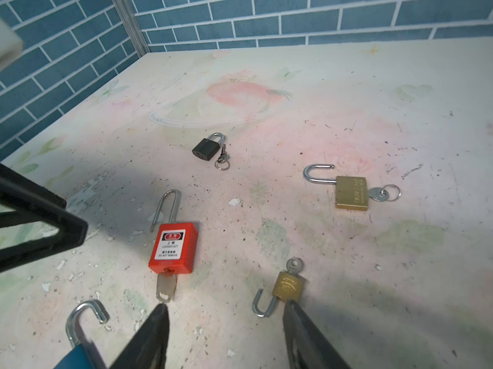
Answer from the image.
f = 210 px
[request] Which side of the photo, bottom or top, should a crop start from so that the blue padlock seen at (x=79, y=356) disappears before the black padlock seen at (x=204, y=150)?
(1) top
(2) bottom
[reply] 2
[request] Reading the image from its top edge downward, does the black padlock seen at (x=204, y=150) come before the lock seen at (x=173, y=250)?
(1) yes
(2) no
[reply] 1
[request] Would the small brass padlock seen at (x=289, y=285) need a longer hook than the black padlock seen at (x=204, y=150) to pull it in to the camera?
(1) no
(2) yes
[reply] 1
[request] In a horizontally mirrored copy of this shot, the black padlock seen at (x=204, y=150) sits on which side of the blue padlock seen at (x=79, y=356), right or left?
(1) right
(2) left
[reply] 2
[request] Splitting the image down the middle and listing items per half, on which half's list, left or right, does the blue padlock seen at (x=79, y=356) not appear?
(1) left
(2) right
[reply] 2
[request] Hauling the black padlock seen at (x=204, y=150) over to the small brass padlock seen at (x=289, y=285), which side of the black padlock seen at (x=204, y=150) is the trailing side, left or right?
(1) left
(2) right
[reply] 1
